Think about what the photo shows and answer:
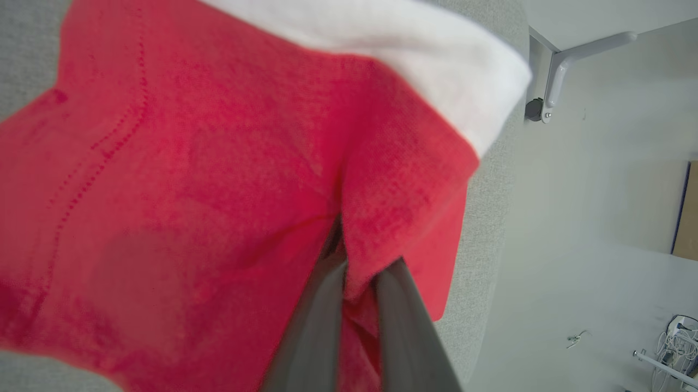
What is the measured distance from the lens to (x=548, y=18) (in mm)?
629
